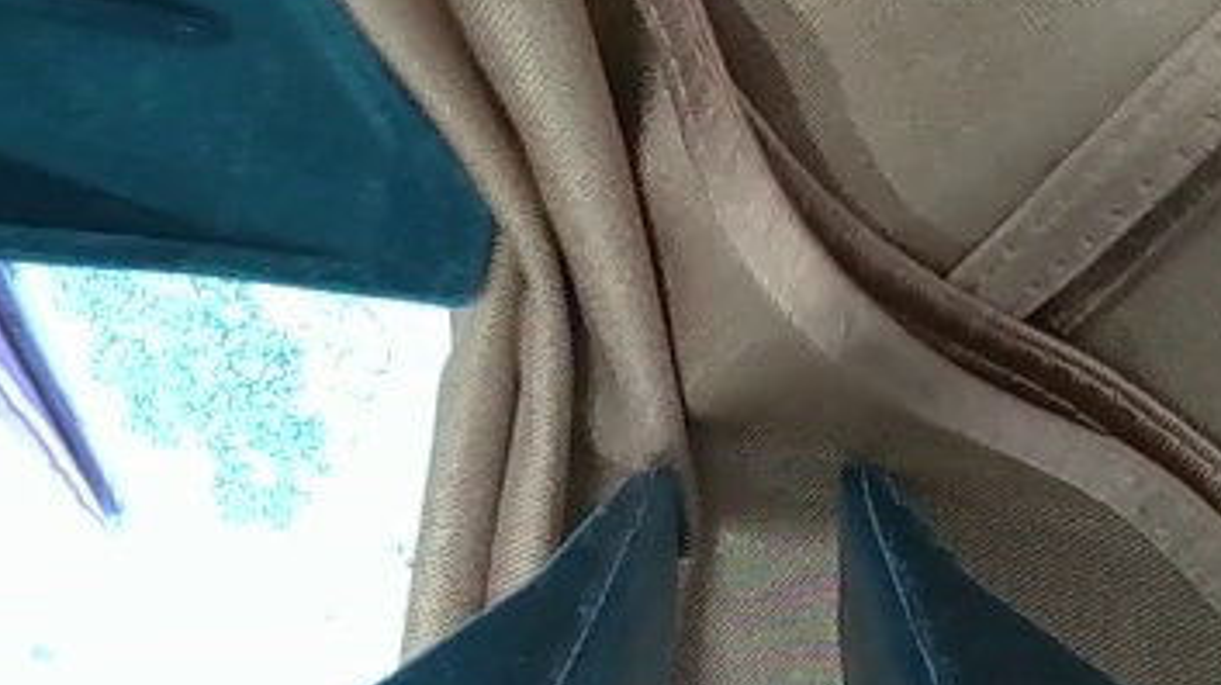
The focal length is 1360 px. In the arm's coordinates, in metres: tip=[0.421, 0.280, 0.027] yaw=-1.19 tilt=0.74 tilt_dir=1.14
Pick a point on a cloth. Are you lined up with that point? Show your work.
Cloth: pixel (1150, 15)
Spot straight below the gripper: (790, 477)
Error right in the image: about 0.036 m
Error up in the image: about 0.055 m
Image right, in the arm's axes = (cos(yaw), sin(yaw)) = (cos(-1.19), sin(-1.19)) = (0.372, -0.928)
Image up, in the arm's axes = (-sin(yaw), cos(yaw)) = (0.928, 0.372)
Move = error right * image right + error up * image up = 0.036 * (0.372, -0.928) + 0.055 * (0.928, 0.372) = (0.064, -0.013) m
New position = tip + move = (0.421, 0.280) + (0.064, -0.013) = (0.485, 0.267) m
Length of the move = sqrt(0.064^2 + (-0.013)^2) = 0.065 m
Lined up (within 0.02 m)? 0.065 >= 0.02, so no
